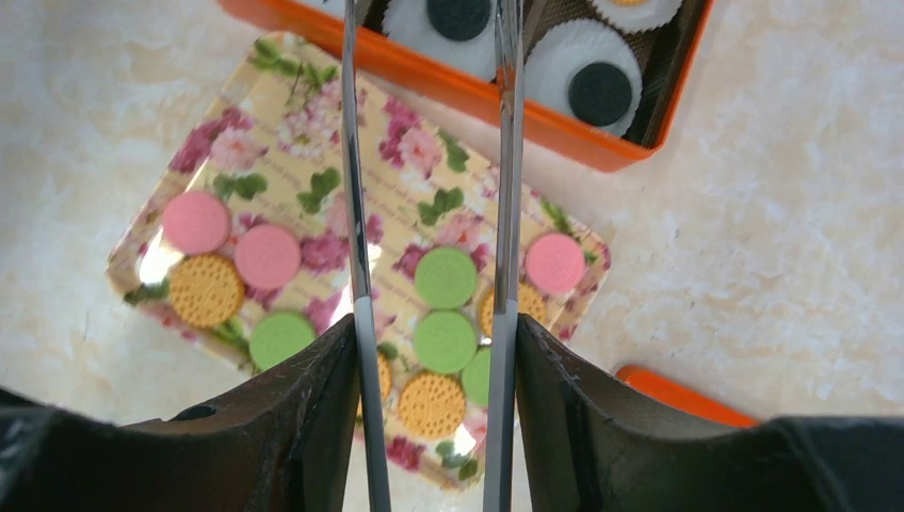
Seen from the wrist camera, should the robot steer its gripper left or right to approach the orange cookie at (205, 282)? Left
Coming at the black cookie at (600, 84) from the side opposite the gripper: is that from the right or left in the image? Right
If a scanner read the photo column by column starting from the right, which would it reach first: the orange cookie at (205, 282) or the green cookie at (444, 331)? The green cookie
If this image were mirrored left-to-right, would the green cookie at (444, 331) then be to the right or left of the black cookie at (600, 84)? Right
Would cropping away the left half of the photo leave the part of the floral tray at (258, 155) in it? No
